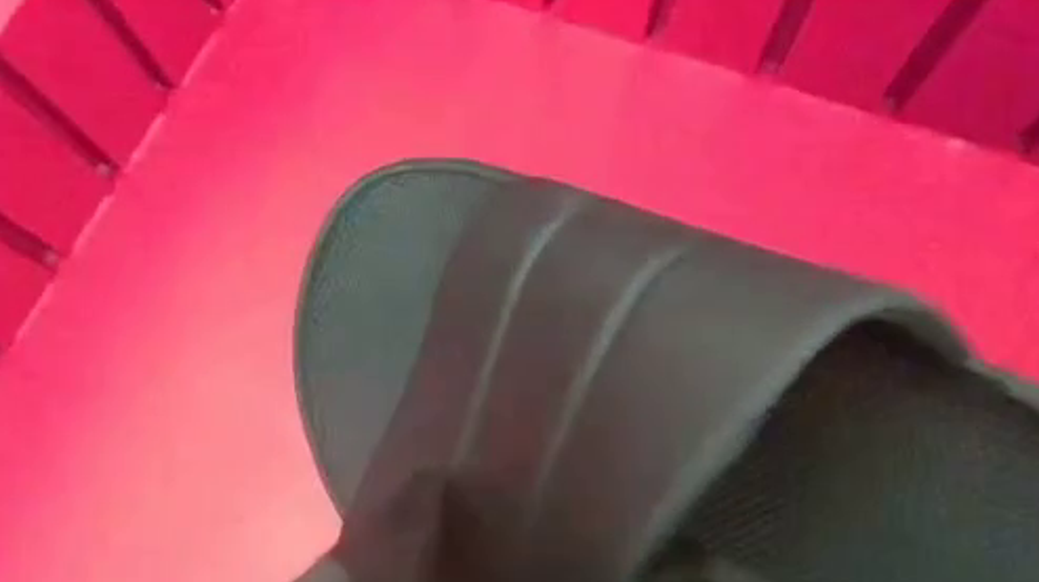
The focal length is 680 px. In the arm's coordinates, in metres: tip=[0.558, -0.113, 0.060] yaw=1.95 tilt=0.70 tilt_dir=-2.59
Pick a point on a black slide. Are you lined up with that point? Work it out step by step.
Black slide: at (467, 347)
Spot straight below the gripper: (508, 487)
Offset right in the picture ≈ -0.005 m
Offset up in the picture ≈ 0.019 m
Picture right, in the arm's axes = (cos(yaw), sin(yaw)) = (cos(1.95), sin(1.95)) = (-0.370, 0.929)
Picture up, in the arm's axes = (-sin(yaw), cos(yaw)) = (-0.929, -0.370)
Move = offset right * picture right + offset up * picture up = -0.005 * (-0.370, 0.929) + 0.019 * (-0.929, -0.370) = (-0.016, -0.012) m
Target = tip + move = (0.558, -0.113) + (-0.016, -0.012) = (0.542, -0.125) m
Distance to move = sqrt((-0.016)^2 + (-0.012)^2) = 0.02000 m
Lined up (within 0.02 m)? 0.02000 >= 0.02, so no
